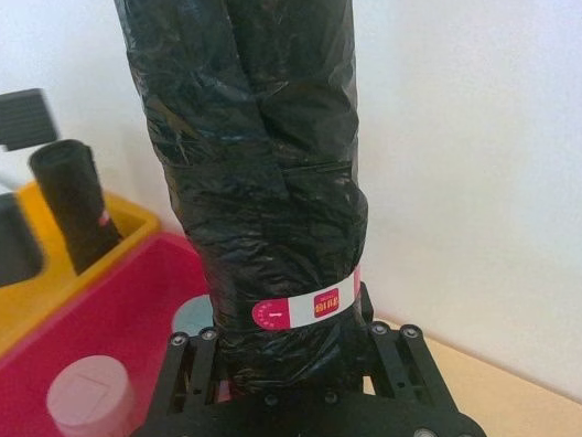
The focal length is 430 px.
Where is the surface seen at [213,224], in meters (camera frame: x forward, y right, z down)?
(0.101, -0.018, 0.001)

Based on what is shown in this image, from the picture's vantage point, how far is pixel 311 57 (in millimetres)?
86

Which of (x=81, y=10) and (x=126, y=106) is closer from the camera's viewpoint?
(x=81, y=10)

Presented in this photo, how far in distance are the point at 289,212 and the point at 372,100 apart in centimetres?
17.2

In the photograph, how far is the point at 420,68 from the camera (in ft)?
0.744

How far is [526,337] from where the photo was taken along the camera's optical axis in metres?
0.281

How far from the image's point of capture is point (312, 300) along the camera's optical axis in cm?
11.4

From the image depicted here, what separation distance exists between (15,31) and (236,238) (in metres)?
0.423

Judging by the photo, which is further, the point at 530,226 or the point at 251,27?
the point at 530,226

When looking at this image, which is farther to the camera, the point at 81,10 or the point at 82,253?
the point at 82,253

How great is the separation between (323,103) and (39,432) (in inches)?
14.24

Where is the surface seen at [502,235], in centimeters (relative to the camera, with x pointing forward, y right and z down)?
(25.3, 12.2, 1.0)

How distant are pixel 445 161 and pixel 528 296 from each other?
0.323 ft

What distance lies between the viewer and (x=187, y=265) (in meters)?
0.403

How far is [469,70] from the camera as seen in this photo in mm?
214

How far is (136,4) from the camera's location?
0.077 metres

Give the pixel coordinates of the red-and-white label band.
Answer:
(300, 309)

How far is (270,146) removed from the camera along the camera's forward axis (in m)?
0.091
